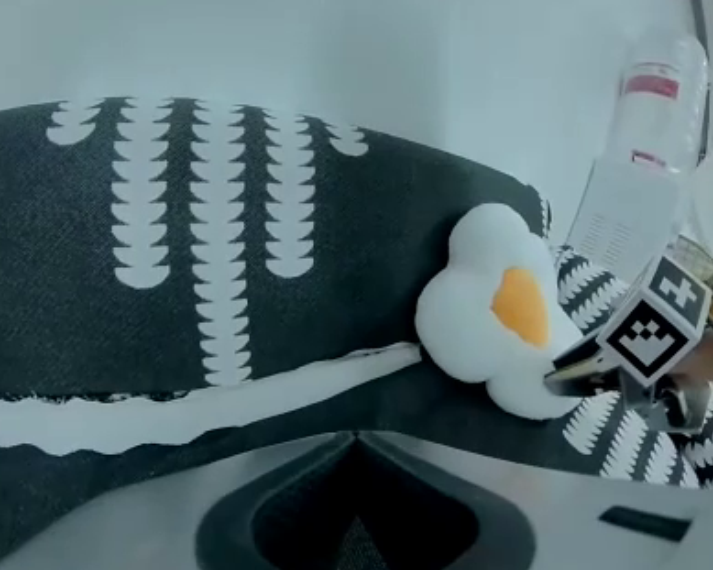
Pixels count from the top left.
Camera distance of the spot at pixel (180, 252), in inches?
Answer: 8.3 in
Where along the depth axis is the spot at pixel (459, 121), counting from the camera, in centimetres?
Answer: 38.7 cm
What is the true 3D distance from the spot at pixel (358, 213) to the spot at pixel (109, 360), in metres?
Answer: 0.284 m
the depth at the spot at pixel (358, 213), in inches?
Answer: 11.3 in
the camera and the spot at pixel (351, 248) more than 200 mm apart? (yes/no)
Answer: yes
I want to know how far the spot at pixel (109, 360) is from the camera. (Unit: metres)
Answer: 0.197 m
